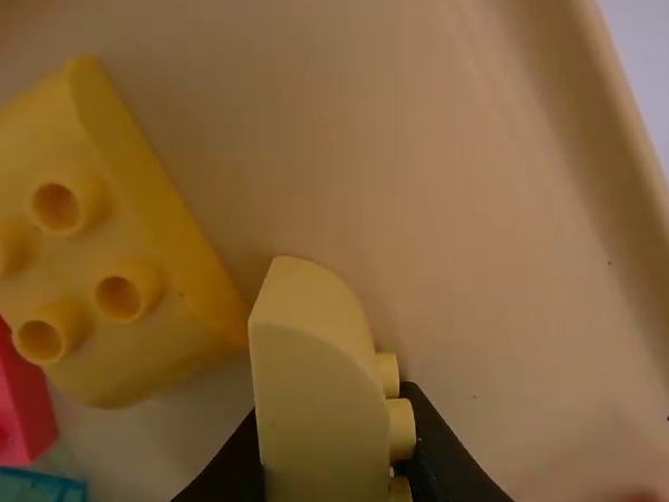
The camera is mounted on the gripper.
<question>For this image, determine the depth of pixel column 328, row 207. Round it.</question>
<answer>0.08 metres</answer>
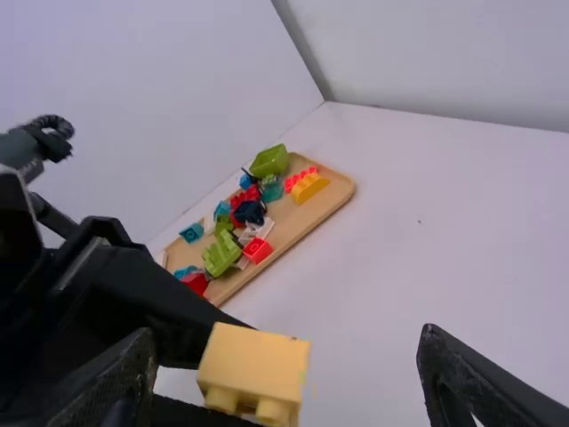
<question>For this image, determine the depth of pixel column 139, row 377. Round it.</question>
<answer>0.08 metres</answer>
